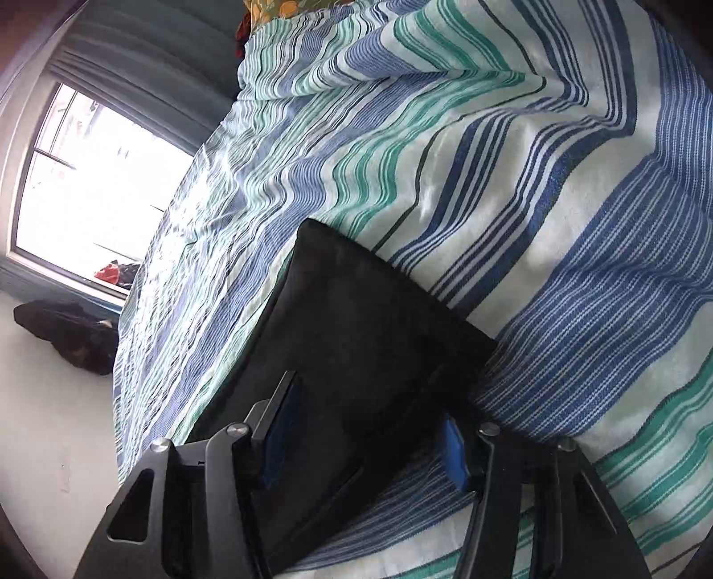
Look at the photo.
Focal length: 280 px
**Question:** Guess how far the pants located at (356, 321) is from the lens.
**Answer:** around 12.8 cm

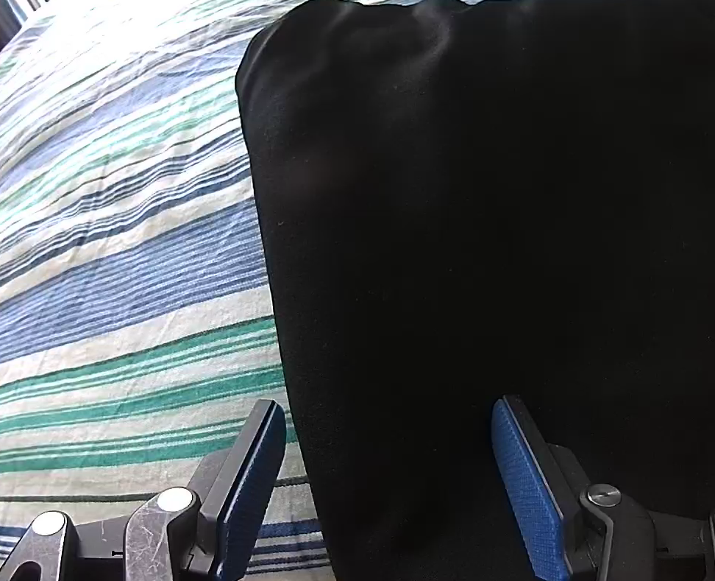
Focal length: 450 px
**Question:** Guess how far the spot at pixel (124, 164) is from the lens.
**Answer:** around 25.9 cm

